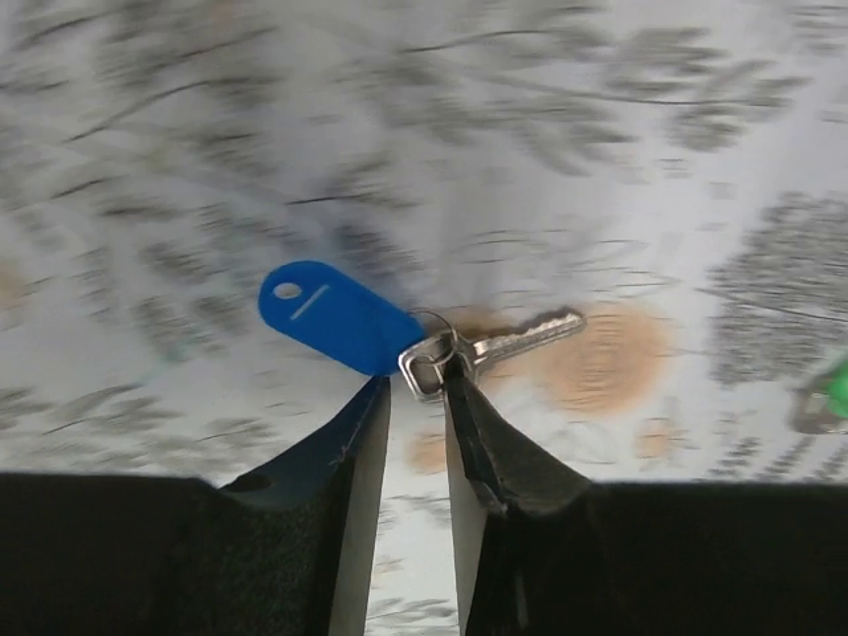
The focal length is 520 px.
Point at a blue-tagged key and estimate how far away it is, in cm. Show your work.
Position in the image: (316, 305)
Opposite edges: (266, 279), (404, 350)
Span in the image = sqrt((404 - 266)**2 + (350 - 279)**2) = 155 px
Real span ~ 4.1 cm
Depth = focal length * real span / span in the image = 520 * 4.1 / 155 = 13.8 cm
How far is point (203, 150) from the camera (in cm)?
11.6
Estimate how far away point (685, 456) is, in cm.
17.7
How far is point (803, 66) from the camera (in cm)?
12.0
